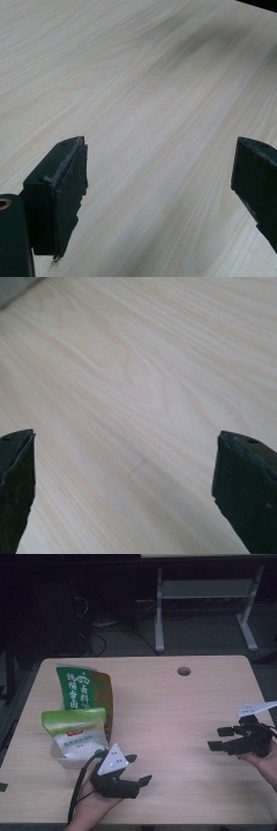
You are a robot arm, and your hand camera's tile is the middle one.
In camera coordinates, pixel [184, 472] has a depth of 19.3 cm.
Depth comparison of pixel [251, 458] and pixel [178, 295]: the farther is pixel [178, 295].
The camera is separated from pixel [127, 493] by 19.2 cm.
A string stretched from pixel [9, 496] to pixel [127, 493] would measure 12.6 cm.
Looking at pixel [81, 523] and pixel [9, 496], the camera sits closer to pixel [9, 496].
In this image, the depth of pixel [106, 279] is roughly 31.7 cm.
